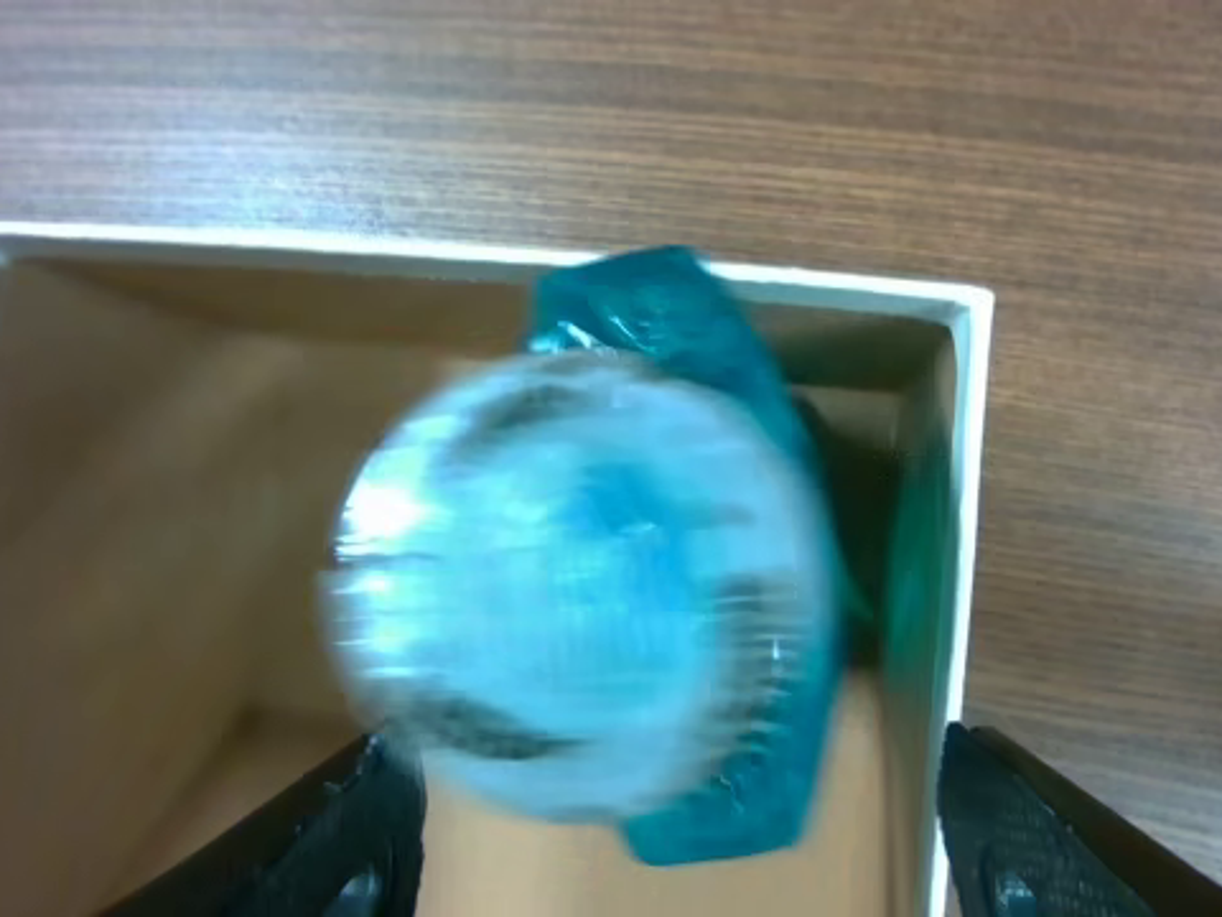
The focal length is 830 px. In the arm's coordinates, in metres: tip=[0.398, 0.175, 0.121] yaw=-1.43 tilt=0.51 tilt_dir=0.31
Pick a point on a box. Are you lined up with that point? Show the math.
Box: at (164, 380)
Going straight down, the gripper lands at: (701, 759)
Error right in the picture ≈ -0.139 m
Error up in the picture ≈ 0.059 m
Picture right, in the arm's axes = (cos(yaw), sin(yaw)) = (cos(-1.43), sin(-1.43)) = (0.140, -0.990)
Picture up, in the arm's axes = (-sin(yaw), cos(yaw)) = (0.990, 0.140)
Move = error right * picture right + error up * picture up = -0.139 * (0.140, -0.990) + 0.059 * (0.990, 0.140) = (0.039, 0.146) m
New position = tip + move = (0.398, 0.175) + (0.039, 0.146) = (0.437, 0.321) m
Distance to move = sqrt(0.039^2 + 0.146^2) = 0.151 m
Lined up (within 0.02 m)? 0.151 >= 0.02, so no
